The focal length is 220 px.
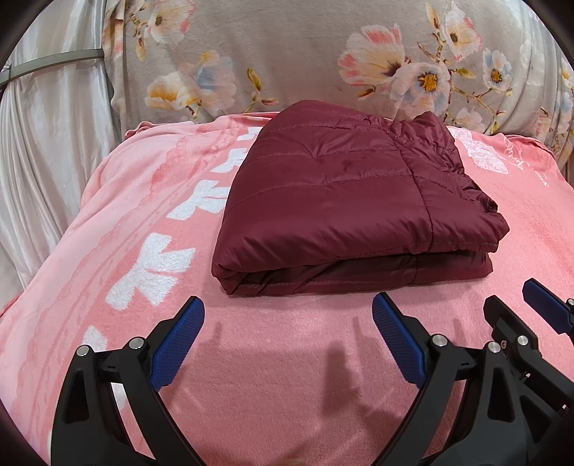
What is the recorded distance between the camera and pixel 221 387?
113mm

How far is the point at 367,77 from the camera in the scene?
42.2cm

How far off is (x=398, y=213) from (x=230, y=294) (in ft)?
0.45

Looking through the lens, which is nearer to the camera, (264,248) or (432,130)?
(264,248)

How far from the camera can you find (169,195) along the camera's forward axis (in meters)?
0.36

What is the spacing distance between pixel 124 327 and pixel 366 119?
1.199 feet

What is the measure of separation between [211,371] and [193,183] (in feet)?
1.07

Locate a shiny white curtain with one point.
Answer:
(47, 143)

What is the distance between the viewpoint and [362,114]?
0.27m

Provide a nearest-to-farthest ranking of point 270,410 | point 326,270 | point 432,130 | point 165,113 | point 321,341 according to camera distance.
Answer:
1. point 270,410
2. point 321,341
3. point 326,270
4. point 432,130
5. point 165,113

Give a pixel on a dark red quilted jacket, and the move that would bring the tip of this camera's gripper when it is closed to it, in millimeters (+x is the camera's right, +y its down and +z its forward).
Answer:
(344, 200), offset (37, -55, 8)

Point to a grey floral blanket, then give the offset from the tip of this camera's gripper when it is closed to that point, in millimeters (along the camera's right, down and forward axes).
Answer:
[287,53], offset (1, -465, 271)

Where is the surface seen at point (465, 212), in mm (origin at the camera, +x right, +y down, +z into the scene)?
(127, -14, 119)

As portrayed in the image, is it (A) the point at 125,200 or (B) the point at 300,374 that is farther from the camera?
(A) the point at 125,200

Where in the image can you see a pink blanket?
[250, 358]

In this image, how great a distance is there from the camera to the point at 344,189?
0.481ft

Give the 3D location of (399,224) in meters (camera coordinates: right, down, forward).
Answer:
(0.067, -0.005, 0.120)

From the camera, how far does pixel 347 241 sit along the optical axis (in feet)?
0.41

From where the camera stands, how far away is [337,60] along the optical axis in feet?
1.30

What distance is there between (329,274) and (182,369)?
0.13m

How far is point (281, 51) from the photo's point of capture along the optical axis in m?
0.40
